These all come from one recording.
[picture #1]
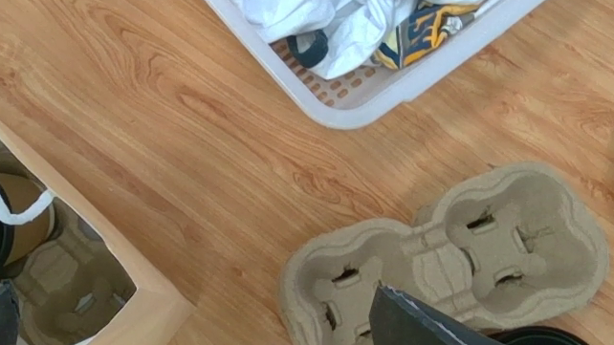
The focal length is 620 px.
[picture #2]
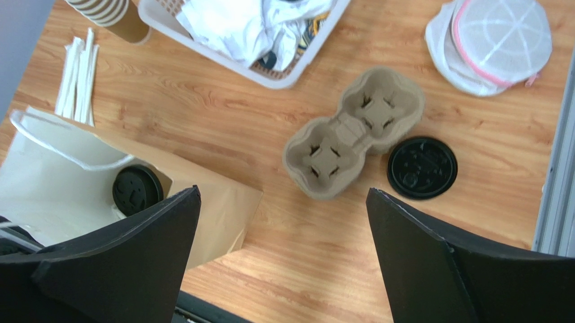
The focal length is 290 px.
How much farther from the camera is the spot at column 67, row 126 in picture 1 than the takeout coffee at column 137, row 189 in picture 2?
10.3cm
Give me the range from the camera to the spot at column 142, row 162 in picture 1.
53.6cm
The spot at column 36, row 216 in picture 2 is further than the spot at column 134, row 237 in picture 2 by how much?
24.3cm
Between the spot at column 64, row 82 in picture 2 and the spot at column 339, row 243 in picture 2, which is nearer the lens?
The spot at column 339, row 243 in picture 2
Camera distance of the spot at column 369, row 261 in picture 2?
46.8cm
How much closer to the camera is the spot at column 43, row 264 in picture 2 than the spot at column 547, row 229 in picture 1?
41.5cm
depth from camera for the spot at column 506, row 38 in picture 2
42.9cm
